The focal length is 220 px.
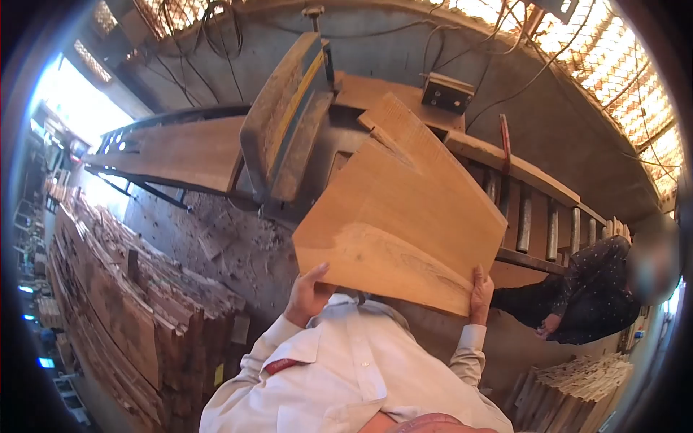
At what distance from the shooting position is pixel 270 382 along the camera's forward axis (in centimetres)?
23.0

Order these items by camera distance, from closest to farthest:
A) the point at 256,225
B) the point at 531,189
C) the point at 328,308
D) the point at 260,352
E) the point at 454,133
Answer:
the point at 260,352 < the point at 328,308 < the point at 454,133 < the point at 531,189 < the point at 256,225

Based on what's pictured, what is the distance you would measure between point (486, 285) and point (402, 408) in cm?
44.7

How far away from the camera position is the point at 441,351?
1526 mm

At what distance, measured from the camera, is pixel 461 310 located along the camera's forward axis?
484 millimetres

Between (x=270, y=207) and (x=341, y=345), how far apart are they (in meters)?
0.512

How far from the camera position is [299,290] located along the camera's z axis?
0.386 m

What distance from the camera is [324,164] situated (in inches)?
28.85

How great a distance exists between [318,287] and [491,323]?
2.039 metres

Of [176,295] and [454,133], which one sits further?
[176,295]

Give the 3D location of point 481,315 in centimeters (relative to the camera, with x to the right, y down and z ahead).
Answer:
(32.6, 22.4, 46.2)

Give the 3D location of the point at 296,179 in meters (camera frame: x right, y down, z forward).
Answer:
(-0.145, -0.121, 0.542)

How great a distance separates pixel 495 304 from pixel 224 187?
1757 millimetres

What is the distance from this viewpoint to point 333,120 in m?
0.798

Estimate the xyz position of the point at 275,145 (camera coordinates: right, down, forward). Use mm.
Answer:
(-186, -196, 482)

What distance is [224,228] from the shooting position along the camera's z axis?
5.316ft

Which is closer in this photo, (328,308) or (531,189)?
(328,308)

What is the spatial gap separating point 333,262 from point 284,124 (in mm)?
360

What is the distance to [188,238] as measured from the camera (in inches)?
63.37

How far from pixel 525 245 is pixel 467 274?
410 millimetres

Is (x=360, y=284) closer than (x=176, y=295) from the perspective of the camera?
Yes

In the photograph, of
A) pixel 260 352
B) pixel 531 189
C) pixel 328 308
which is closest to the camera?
pixel 260 352

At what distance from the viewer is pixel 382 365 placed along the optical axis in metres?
0.260
